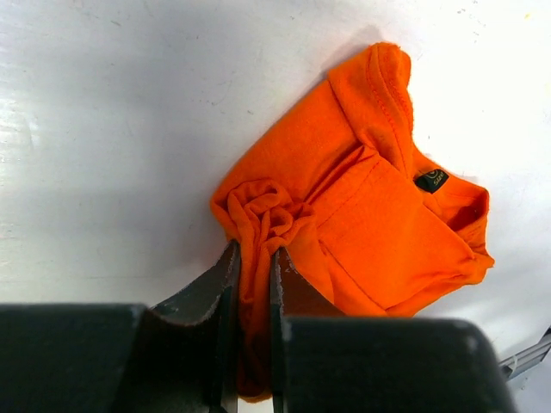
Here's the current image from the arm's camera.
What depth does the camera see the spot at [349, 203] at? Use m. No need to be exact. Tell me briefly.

The depth of the spot at [349, 203] is 0.18 m.

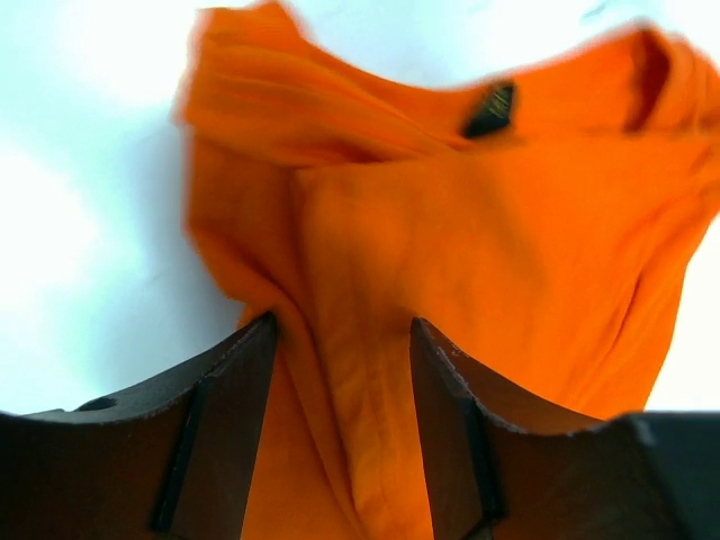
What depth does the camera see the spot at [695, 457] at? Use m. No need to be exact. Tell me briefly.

The depth of the spot at [695, 457] is 0.03 m.

